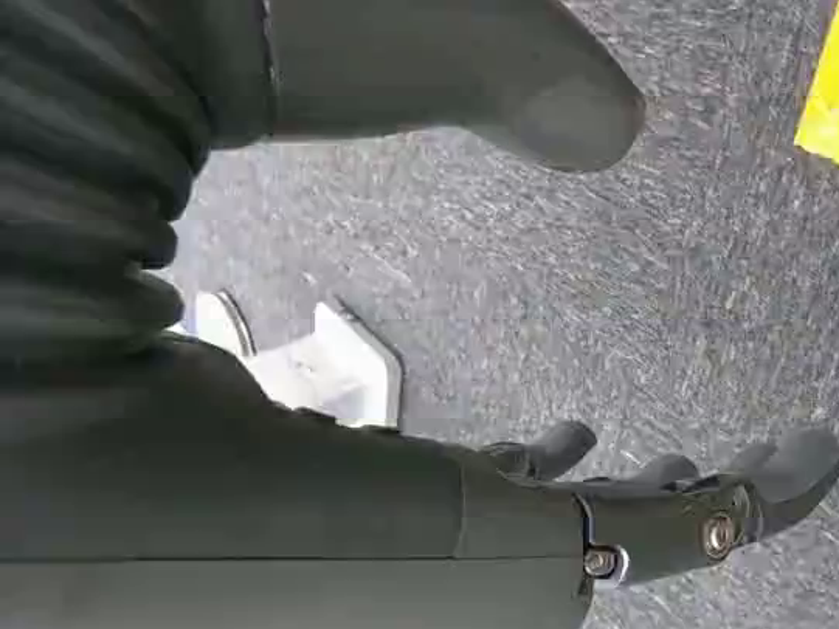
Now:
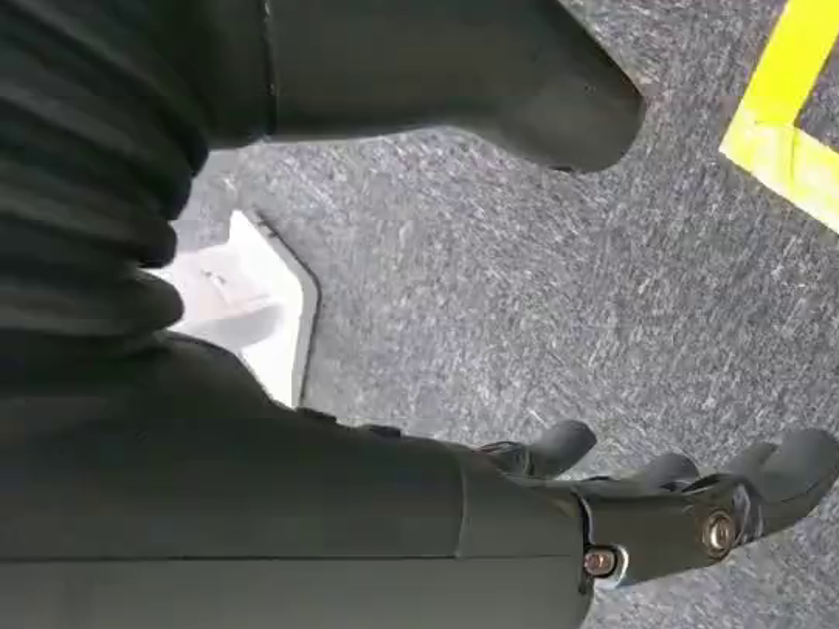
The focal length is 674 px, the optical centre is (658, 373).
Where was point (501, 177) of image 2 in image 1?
[570, 219]
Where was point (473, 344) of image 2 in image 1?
[559, 394]
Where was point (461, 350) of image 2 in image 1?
[547, 402]
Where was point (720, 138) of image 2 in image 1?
[793, 131]
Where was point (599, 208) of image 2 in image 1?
[673, 230]
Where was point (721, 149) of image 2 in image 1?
[796, 142]
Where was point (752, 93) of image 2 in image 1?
[822, 77]
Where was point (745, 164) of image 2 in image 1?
[824, 152]
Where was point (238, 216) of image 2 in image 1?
[321, 308]
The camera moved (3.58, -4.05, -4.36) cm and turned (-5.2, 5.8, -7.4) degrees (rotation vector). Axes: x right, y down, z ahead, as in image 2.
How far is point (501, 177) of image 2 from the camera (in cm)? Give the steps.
Match in image 1: (570, 219)
Lens distortion: small
Without the rotation = (570, 219) rotated by (5.2, -5.8, 7.4) degrees = (522, 135)
Shift in y = 135 − 177 = -42 px
Pixels from centre = 135 − 373 = -238 px
Depth = (focal length × move down − pixels from centre × move ahead) / shift = (674 × (-4.05) − (-238) × (-4.36)) / (-42) = (-2729.7 − 1037.68) / (-42) = -3767.38 / (-42) = 89.7 cm
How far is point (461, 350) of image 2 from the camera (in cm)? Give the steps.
Match in image 1: (547, 402)
Lens distortion: small
Without the rotation = (547, 402) rotated by (5.2, -5.8, 7.4) degrees = (477, 321)
Shift in y = 321 − 350 = -29 px
Pixels from centre = 321 − 373 = -52 px
Depth = (focal length × move down − pixels from centre × move ahead) / shift = (674 × (-4.05) − (-52) × (-4.36)) / (-29) = (-2729.7 − 226.72) / (-29) = -2956.42 / (-29) = 101.9 cm
